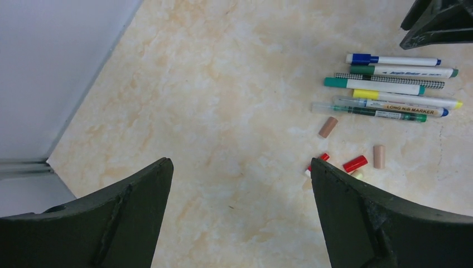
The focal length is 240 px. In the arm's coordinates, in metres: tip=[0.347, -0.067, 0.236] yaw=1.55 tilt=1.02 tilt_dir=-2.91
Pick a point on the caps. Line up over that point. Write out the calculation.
Caps: at (355, 163)
Going straight down, the gripper lands at: (297, 161)
Gap right in the picture ~ 0.079 m
Gap up in the picture ~ -0.002 m
Picture right, in the arm's axes = (cos(yaw), sin(yaw)) = (cos(1.55), sin(1.55)) = (0.021, 1.000)
Picture up, in the arm's axes = (-sin(yaw), cos(yaw)) = (-1.000, 0.021)
Move = gap right * picture right + gap up * picture up = 0.079 * (0.021, 1.000) + (-0.002) * (-1.000, 0.021) = (0.004, 0.079) m
Target = tip + move = (0.347, -0.067) + (0.004, 0.079) = (0.351, 0.012) m
Distance to move = sqrt(0.004**2 + 0.079**2) = 0.079 m
Lined up before the move (within 0.02 m)? 0.079 >= 0.02, so no
